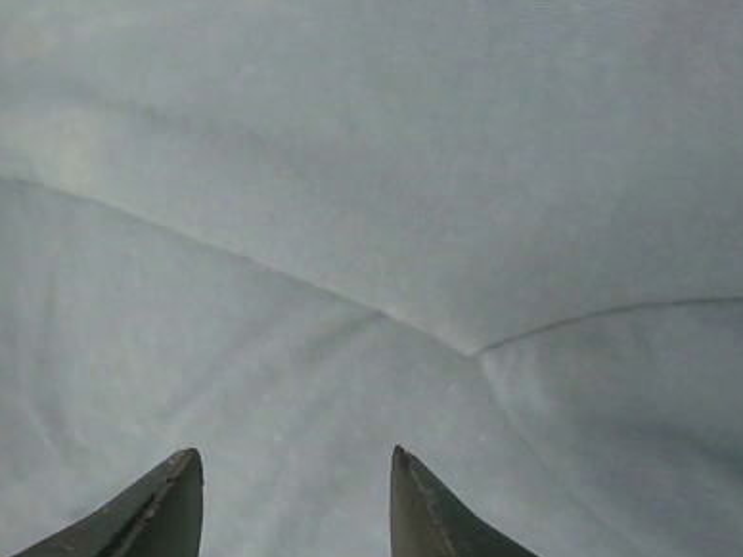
**Question:** Estimate the distance between the fingertips and the cloth at [537, 205].
1. 5.1 centimeters
2. 7.9 centimeters
**Answer:** 2

